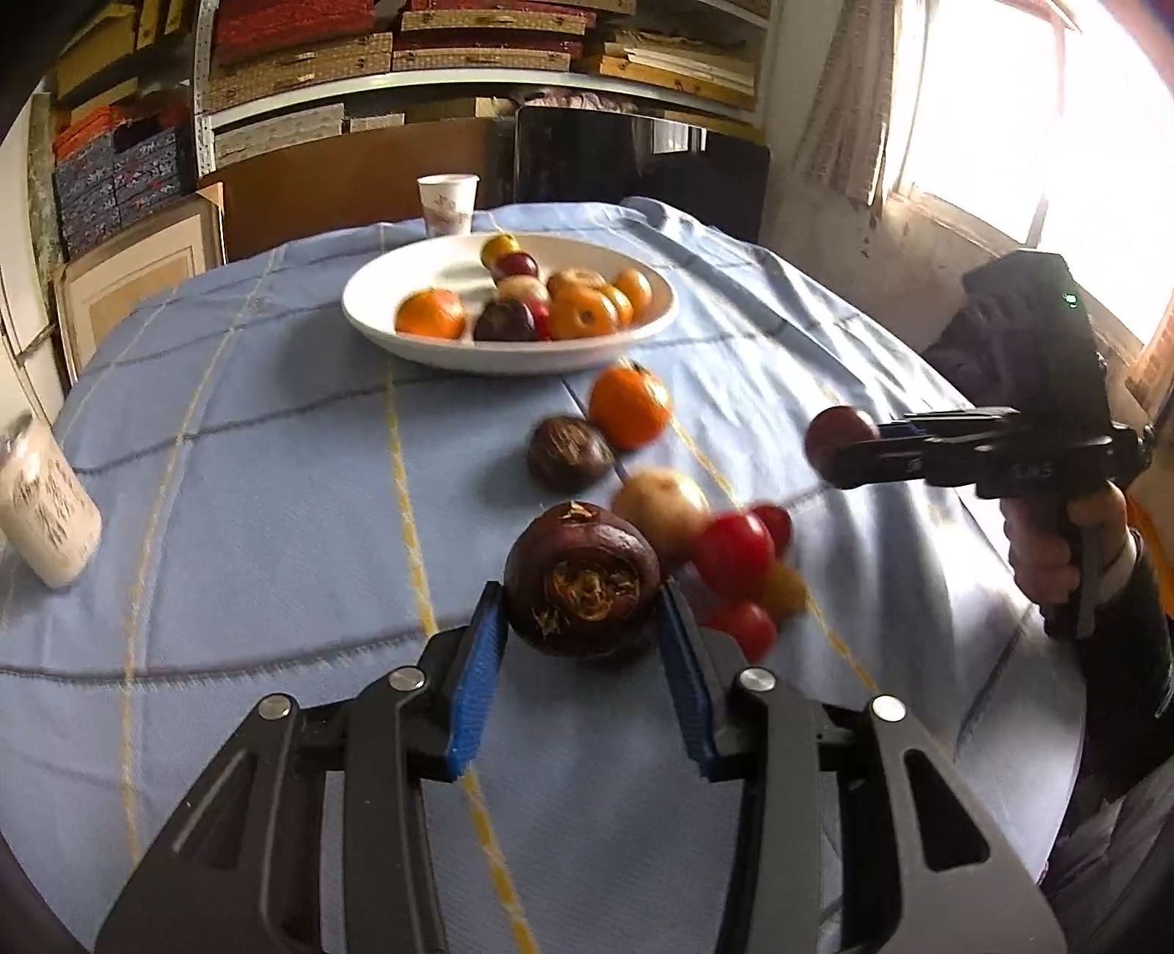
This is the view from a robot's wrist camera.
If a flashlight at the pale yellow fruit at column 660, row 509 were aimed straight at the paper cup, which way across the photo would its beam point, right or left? Left.
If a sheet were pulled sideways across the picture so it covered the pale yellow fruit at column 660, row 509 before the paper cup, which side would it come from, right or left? Right.
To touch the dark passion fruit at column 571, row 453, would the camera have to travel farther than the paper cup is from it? No.
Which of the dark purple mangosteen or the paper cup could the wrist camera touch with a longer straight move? The paper cup.
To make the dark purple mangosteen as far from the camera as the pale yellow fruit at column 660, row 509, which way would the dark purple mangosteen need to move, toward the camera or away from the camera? Away from the camera.
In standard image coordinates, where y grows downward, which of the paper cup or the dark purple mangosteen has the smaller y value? The paper cup.
